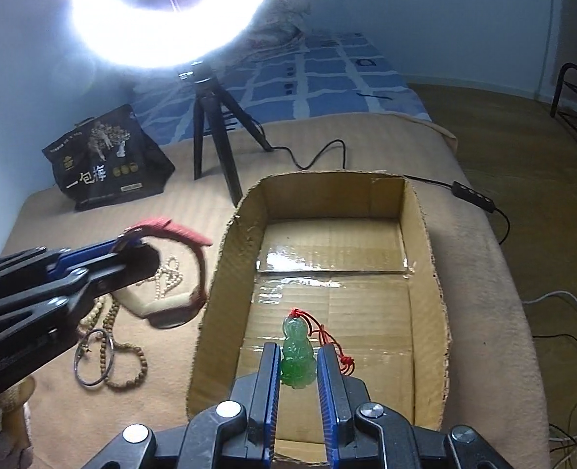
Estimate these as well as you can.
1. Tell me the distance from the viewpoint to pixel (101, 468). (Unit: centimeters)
Its depth is about 4.4 centimeters.
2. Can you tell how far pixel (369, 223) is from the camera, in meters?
Pixel (369, 223) sits about 0.330 meters away.
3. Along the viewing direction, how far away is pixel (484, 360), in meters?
It's about 0.213 meters away.
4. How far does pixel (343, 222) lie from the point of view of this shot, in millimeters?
Roughly 337 millimeters.
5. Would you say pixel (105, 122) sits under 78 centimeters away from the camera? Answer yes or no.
yes
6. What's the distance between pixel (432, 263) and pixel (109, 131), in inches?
18.9 inches
